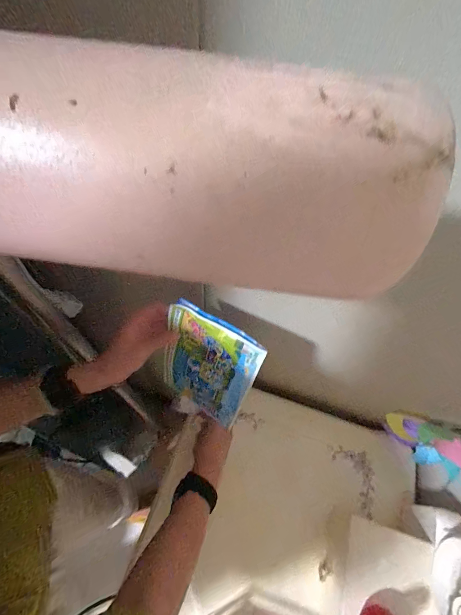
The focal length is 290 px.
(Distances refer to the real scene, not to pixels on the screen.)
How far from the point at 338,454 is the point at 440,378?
25.3cm

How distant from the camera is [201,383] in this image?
44.2 centimetres

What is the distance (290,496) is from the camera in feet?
1.865

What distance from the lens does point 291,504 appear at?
1.839ft

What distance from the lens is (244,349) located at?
14.34 inches

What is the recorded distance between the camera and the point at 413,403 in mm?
520

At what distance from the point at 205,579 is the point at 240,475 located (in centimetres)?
16.7

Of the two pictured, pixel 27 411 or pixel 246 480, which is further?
pixel 246 480

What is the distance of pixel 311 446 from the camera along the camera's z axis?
0.607 meters

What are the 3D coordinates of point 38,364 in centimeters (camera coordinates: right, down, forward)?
(-23.1, 6.9, 35.2)

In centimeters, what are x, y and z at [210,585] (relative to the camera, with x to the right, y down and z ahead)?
(-3.3, 46.8, 49.3)

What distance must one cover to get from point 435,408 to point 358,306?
0.793 feet

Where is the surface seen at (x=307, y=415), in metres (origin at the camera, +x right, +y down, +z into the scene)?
(0.166, 0.232, 0.631)

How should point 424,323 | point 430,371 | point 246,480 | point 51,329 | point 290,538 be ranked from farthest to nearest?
point 246,480 → point 290,538 → point 430,371 → point 424,323 → point 51,329

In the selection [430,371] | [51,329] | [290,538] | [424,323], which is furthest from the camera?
[290,538]

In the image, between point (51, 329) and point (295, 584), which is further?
point (295, 584)

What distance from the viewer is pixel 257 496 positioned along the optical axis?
0.574 metres

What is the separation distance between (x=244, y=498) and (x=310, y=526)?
0.419 ft

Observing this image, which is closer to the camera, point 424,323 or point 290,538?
point 424,323

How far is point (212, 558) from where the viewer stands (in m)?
0.517

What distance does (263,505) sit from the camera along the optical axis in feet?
1.854

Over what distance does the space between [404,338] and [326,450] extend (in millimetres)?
296

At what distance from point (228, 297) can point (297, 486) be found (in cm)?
41.5
